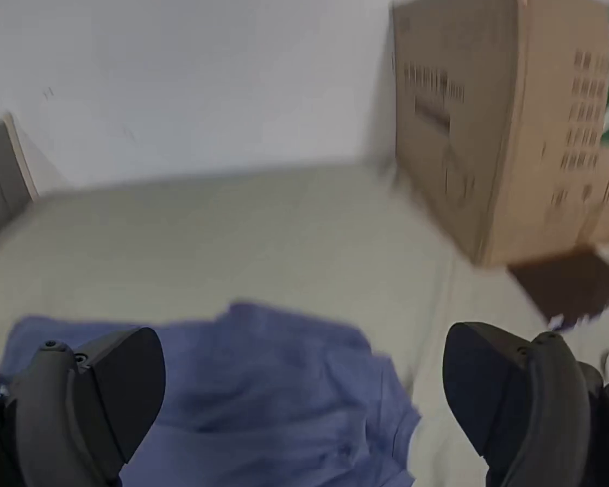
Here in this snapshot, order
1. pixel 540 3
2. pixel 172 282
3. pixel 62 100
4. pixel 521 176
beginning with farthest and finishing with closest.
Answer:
pixel 62 100 > pixel 172 282 > pixel 521 176 > pixel 540 3

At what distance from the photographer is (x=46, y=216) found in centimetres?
83.6

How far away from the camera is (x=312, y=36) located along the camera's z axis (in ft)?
2.569

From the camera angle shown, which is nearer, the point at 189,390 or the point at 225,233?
the point at 189,390

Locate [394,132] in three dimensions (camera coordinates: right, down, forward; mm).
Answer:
(310, -370, 972)

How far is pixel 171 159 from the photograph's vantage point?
0.991m

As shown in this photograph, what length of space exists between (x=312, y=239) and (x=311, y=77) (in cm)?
54.5

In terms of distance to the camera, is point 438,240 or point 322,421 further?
point 438,240

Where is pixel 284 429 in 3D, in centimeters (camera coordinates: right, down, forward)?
(-2.1, 21.7, 32.2)

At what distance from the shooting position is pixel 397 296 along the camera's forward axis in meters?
0.495

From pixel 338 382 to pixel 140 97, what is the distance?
3.305 feet

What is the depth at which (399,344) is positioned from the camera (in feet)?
1.374

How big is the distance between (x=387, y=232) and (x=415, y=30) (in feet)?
1.692

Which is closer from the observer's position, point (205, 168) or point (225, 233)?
point (225, 233)

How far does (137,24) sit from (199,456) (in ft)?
3.601

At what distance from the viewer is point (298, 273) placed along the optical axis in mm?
564

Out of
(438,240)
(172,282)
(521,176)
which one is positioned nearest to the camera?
(521,176)

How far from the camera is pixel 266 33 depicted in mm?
772

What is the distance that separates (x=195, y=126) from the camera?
930 mm

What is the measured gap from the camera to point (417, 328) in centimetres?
43.7

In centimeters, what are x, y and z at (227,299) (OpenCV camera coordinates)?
(-13.0, 9.8, 51.8)

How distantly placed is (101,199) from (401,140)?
3.367ft

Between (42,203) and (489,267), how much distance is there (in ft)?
4.778
